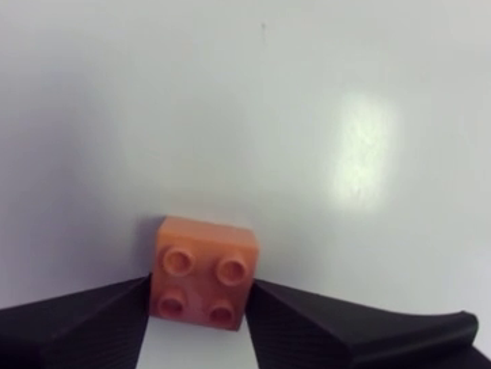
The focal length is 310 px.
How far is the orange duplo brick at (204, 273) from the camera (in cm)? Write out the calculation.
Real size ≈ 3.7 cm
Edges: (155, 265), (251, 281)
Apparent size = √((251 - 155)² + (281 - 265)²) = 97 px
Distance = focal length × real size / apparent size = 310 × 3.7 / 97 = 11.8 cm
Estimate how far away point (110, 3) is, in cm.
9.5
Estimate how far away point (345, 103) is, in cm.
10.0
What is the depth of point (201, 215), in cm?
10.9
